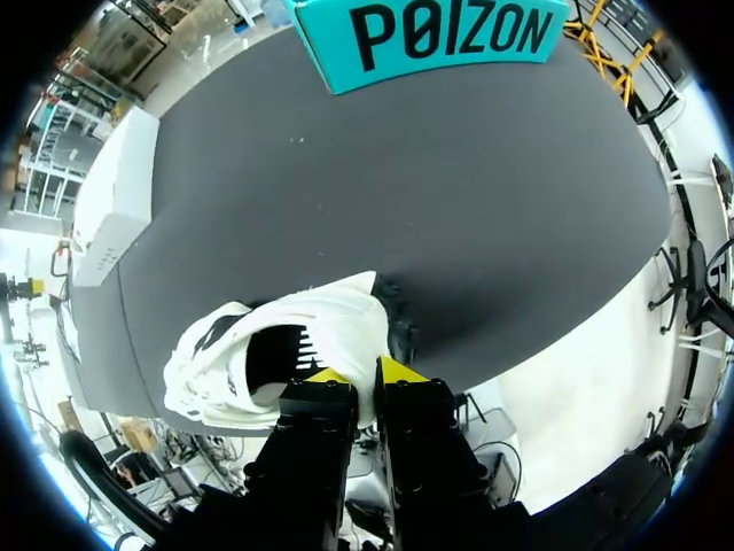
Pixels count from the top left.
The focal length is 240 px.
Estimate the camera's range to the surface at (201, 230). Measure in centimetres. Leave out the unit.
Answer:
28.6
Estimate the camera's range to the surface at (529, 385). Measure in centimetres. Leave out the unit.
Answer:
90.4
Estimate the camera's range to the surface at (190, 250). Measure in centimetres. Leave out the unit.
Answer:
28.8
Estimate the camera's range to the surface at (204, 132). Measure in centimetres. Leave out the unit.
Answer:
29.9
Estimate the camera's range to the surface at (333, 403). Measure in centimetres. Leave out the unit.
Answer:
7.7
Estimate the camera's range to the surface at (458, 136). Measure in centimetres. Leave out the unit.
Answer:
24.4
